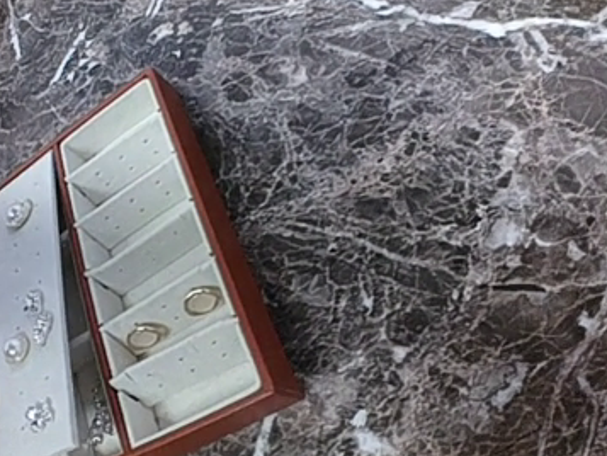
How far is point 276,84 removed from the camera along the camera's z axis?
0.802 feet

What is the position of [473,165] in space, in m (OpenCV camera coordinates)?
(0.060, -0.021, 0.198)

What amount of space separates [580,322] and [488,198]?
0.052 m

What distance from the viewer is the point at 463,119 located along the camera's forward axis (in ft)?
0.673

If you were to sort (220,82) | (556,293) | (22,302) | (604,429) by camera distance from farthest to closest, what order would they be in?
(220,82) > (22,302) > (556,293) > (604,429)

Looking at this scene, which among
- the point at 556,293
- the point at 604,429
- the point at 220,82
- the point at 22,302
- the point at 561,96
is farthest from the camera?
the point at 220,82

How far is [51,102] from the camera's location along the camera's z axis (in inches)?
11.99

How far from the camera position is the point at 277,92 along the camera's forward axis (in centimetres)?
24.3

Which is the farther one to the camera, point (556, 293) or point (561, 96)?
point (561, 96)

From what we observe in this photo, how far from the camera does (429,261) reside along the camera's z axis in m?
0.192

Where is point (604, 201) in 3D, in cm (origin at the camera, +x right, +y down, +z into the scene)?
(9.9, -0.8, 17.5)

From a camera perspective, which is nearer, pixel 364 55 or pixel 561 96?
pixel 561 96

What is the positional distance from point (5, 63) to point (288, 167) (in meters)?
0.241

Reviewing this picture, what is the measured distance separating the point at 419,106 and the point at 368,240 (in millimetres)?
55

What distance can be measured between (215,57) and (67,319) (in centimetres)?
13.7

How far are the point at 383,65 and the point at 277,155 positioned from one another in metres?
0.056

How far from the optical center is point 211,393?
19.5cm

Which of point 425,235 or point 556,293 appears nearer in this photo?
point 556,293

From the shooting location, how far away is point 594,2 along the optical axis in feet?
0.654

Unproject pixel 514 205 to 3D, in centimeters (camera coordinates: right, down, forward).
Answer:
(7.1, -0.7, 18.7)

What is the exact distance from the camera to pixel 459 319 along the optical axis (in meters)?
0.182

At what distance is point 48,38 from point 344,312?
267 millimetres

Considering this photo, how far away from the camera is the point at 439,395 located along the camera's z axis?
0.175 m
